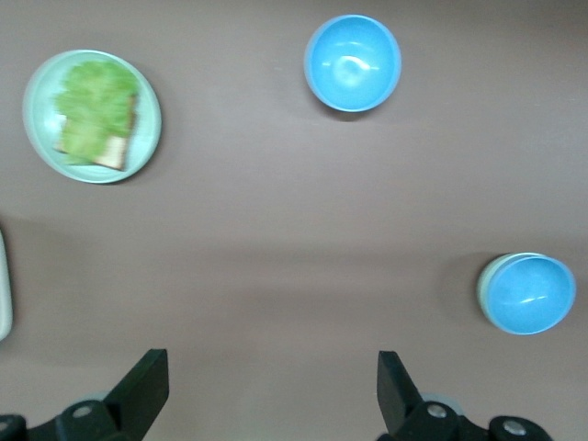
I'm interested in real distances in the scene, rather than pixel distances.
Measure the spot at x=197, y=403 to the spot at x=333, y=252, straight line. 37.0 cm
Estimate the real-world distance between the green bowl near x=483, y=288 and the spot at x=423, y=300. 9.9 cm
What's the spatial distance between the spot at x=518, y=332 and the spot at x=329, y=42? 54.4 cm
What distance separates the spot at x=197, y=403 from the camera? 64.1 cm
